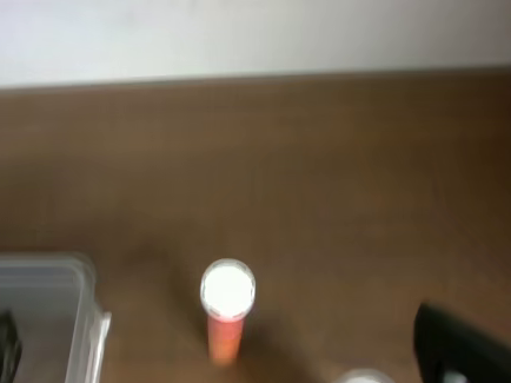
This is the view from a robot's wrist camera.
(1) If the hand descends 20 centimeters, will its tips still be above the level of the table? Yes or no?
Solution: yes
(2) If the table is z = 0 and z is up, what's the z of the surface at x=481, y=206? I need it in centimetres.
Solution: ~0.0 centimeters
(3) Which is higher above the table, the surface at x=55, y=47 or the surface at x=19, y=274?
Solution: the surface at x=19, y=274
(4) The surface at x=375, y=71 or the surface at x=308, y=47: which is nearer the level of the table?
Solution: the surface at x=375, y=71
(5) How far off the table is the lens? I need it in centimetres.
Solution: ~37.0 centimeters
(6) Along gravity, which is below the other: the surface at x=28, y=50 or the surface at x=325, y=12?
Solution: the surface at x=28, y=50
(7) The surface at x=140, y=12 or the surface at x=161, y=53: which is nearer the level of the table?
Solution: the surface at x=161, y=53
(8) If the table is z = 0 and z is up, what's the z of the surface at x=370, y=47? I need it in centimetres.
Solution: ~4.1 centimeters
